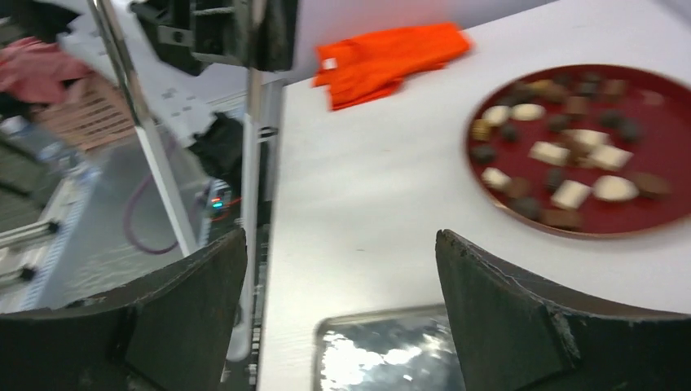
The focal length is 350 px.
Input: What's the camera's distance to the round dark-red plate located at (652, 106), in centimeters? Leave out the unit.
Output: 47.7
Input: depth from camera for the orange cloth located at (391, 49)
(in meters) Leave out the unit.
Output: 0.723
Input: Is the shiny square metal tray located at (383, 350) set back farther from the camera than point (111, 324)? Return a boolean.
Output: true
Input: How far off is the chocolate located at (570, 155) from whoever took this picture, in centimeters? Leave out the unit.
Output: 46.6
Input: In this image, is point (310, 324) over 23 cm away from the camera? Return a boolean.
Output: true
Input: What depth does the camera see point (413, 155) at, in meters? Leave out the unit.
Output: 0.569
